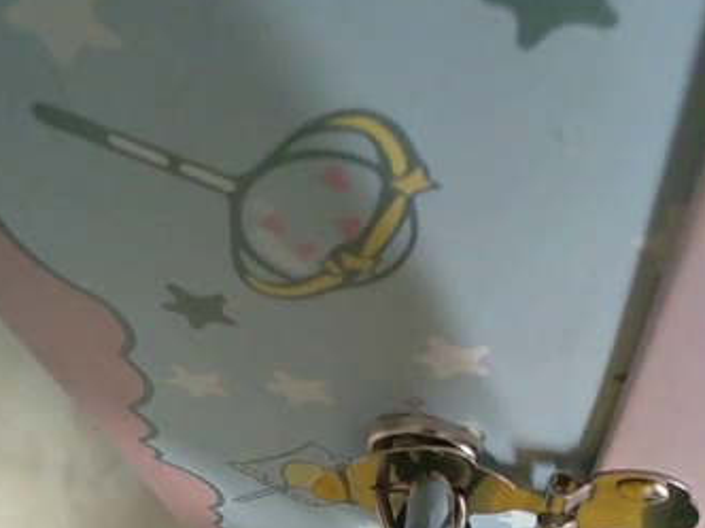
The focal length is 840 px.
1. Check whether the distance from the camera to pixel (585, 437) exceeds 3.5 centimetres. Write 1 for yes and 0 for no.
1
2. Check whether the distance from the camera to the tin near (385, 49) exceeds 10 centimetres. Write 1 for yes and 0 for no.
0
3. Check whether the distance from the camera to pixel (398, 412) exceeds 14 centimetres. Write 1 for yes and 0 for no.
0
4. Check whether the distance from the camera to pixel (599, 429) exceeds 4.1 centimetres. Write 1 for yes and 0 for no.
1
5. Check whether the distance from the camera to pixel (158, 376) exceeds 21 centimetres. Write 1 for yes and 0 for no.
0
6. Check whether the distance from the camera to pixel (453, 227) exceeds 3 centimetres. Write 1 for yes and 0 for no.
1
